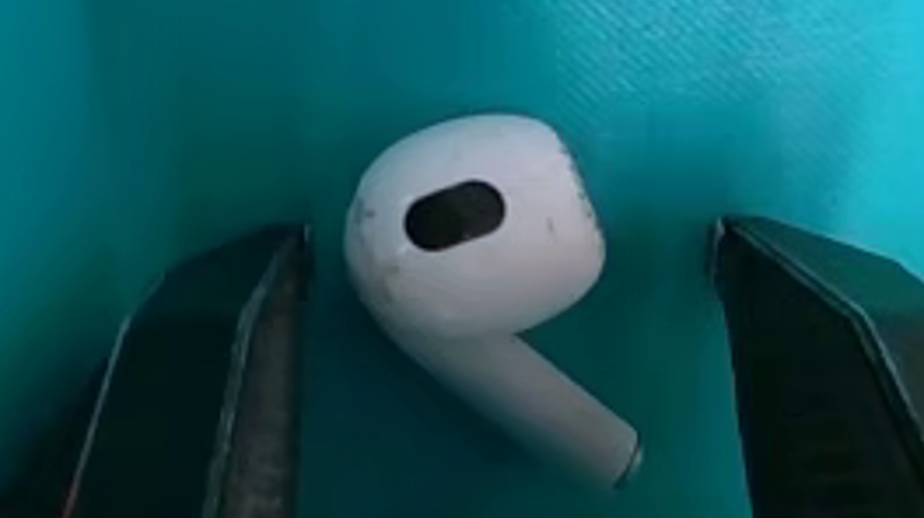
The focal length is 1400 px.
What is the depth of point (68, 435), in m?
0.067
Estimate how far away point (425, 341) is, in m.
0.094
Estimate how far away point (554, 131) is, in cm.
9.5
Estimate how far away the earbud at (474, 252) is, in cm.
9.7
